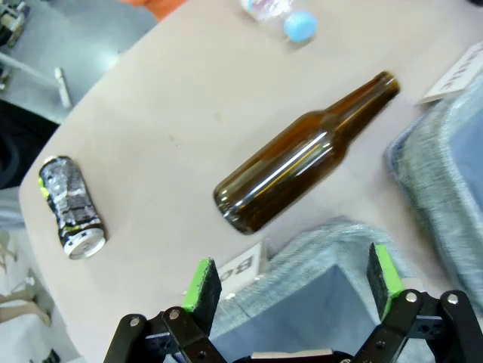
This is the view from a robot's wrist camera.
From this photo, how wide is the brown bottle @ column 302, row 155 in centimeters?
The brown bottle @ column 302, row 155 is roughly 5.1 cm across.
Okay, the crushed black can @ column 70, row 206 versus the brown bottle @ column 302, row 155: which one's closer to the camera?
Of the crushed black can @ column 70, row 206 and the brown bottle @ column 302, row 155, the one in front from the camera's view is the brown bottle.
